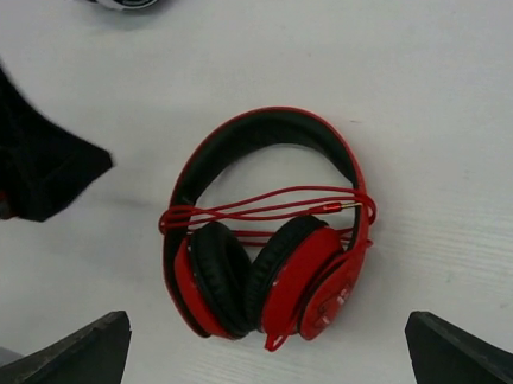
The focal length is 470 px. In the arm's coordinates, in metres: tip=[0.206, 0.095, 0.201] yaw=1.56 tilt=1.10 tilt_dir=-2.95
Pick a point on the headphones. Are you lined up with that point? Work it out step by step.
Headphones: at (303, 292)
Going straight down, the gripper lands at: (379, 330)
Gap right in the picture ~ -0.035 m
Gap up in the picture ~ 0.023 m
Picture right, in the arm's axes = (cos(yaw), sin(yaw)) = (cos(1.56), sin(1.56)) = (0.011, 1.000)
Picture up, in the arm's axes = (-sin(yaw), cos(yaw)) = (-1.000, 0.011)
Move = gap right * picture right + gap up * picture up = -0.035 * (0.011, 1.000) + 0.023 * (-1.000, 0.011) = (-0.023, -0.035) m
New position = tip + move = (0.206, 0.095) + (-0.023, -0.035) = (0.183, 0.060) m
Distance to move = sqrt((-0.023)**2 + (-0.035)**2) = 0.042 m
Lined up (within 0.02 m)? 0.042 >= 0.02, so no
